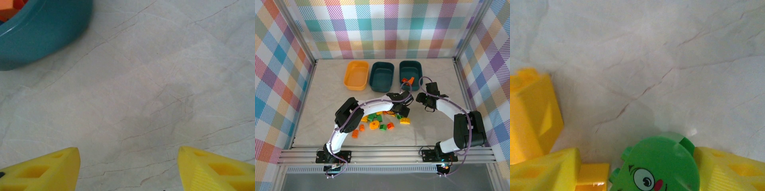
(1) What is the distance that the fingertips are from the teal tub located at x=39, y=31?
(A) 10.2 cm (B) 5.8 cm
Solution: (A) 10.2 cm
